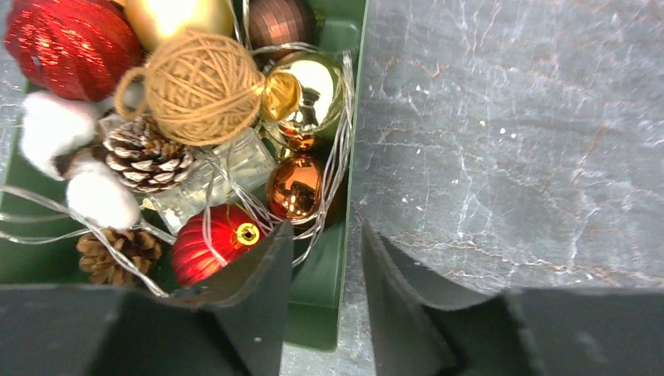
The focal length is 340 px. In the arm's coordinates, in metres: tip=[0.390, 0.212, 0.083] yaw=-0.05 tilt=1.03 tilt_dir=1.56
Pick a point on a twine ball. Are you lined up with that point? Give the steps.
Twine ball: at (203, 80)
Where the gripper would land, going straight down: (336, 231)
Error right in the image ~ -0.056 m
Error up in the image ~ 0.067 m
Image right, in the arm's axes = (cos(yaw), sin(yaw)) = (cos(-0.05), sin(-0.05)) = (0.999, -0.050)
Image up, in the arm's axes = (-sin(yaw), cos(yaw)) = (0.050, 0.999)
Move = error right * image right + error up * image up = -0.056 * (0.999, -0.050) + 0.067 * (0.050, 0.999) = (-0.053, 0.070) m
Goal = tip + move = (0.390, 0.212) + (-0.053, 0.070) = (0.337, 0.282) m
Length of the move = sqrt((-0.053)**2 + 0.070**2) = 0.088 m
Lined up (within 0.02 m)? 0.088 >= 0.02, so no
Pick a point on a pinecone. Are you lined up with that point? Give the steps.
Pinecone: at (150, 160)
Where the gripper would land, going straight down: (336, 231)
Error right in the image ~ -0.092 m
Error up in the image ~ 0.034 m
Image right, in the arm's axes = (cos(yaw), sin(yaw)) = (cos(-0.05), sin(-0.05)) = (0.999, -0.050)
Image up, in the arm's axes = (-sin(yaw), cos(yaw)) = (0.050, 0.999)
Move = error right * image right + error up * image up = -0.092 * (0.999, -0.050) + 0.034 * (0.050, 0.999) = (-0.090, 0.039) m
Goal = tip + move = (0.390, 0.212) + (-0.090, 0.039) = (0.300, 0.251) m
Length of the move = sqrt((-0.090)**2 + 0.039**2) = 0.098 m
Lined up (within 0.02 m)? 0.098 >= 0.02, so no
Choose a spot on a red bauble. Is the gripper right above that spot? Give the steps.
Red bauble: at (72, 43)
Where the gripper would land, going straight down: (336, 231)
Error right in the image ~ -0.117 m
Error up in the image ~ 0.085 m
Image right, in the arm's axes = (cos(yaw), sin(yaw)) = (cos(-0.05), sin(-0.05)) = (0.999, -0.050)
Image up, in the arm's axes = (-sin(yaw), cos(yaw)) = (0.050, 0.999)
Move = error right * image right + error up * image up = -0.117 * (0.999, -0.050) + 0.085 * (0.050, 0.999) = (-0.113, 0.091) m
Goal = tip + move = (0.390, 0.212) + (-0.113, 0.091) = (0.277, 0.303) m
Length of the move = sqrt((-0.113)**2 + 0.091**2) = 0.145 m
Lined up (within 0.02 m)? 0.145 >= 0.02, so no
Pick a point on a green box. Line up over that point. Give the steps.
Green box: at (33, 264)
Where the gripper would land, going straight down: (336, 231)
Error right in the image ~ -0.176 m
Error up in the image ~ -0.019 m
Image right, in the arm's axes = (cos(yaw), sin(yaw)) = (cos(-0.05), sin(-0.05)) = (0.999, -0.050)
Image up, in the arm's axes = (-sin(yaw), cos(yaw)) = (0.050, 0.999)
Move = error right * image right + error up * image up = -0.176 * (0.999, -0.050) + (-0.019) * (0.050, 0.999) = (-0.177, -0.010) m
Goal = tip + move = (0.390, 0.212) + (-0.177, -0.010) = (0.213, 0.202) m
Length of the move = sqrt((-0.177)**2 + (-0.010)**2) = 0.177 m
Already lined up (within 0.02 m)? 0.177 >= 0.02, so no
